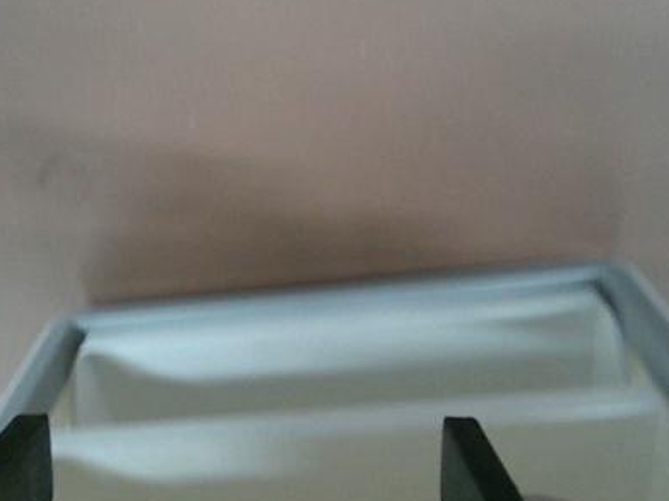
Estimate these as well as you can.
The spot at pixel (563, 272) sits 0.320 m from the camera.
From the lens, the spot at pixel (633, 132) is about 0.294 m away.
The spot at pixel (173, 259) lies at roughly 0.330 m from the camera.
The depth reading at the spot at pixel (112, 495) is 0.278 m.
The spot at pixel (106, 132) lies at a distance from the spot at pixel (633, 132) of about 0.234 m.
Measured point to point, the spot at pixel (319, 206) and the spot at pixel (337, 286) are 0.044 m apart.
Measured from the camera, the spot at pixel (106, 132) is 0.294 m away.
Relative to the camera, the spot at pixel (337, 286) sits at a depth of 0.333 m.
